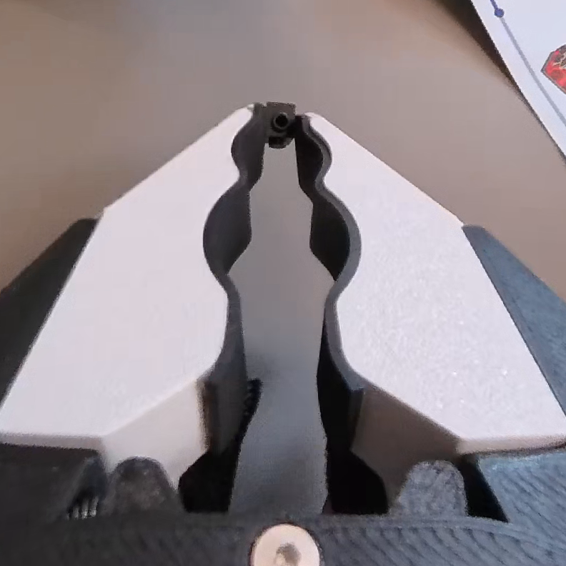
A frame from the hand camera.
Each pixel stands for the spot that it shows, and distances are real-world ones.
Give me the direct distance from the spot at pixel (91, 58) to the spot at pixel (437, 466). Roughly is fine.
approx 19 cm

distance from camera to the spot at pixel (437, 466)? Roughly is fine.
Somewhere near 7 cm.

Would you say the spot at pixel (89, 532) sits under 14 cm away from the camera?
Yes

